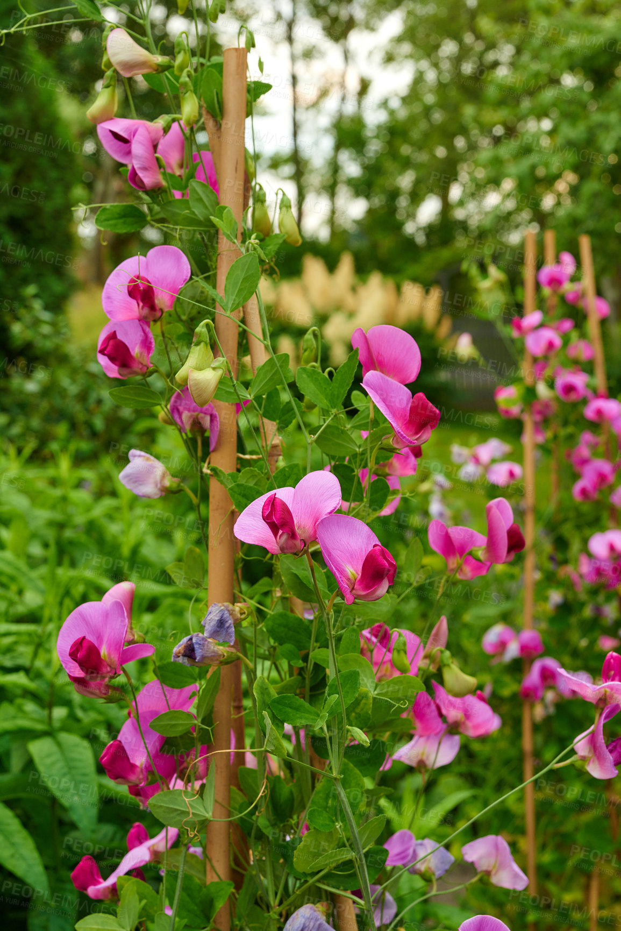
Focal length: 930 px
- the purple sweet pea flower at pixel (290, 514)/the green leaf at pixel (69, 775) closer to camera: purple sweet pea flower
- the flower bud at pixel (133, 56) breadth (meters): 0.01
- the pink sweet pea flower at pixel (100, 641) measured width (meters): 0.03
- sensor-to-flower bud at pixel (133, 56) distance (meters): 0.29
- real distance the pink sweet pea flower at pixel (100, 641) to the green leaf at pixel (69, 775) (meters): 0.18
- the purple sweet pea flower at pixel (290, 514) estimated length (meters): 0.03
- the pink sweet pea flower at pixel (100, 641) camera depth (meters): 0.27
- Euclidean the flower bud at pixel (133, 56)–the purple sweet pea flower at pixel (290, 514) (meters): 0.16
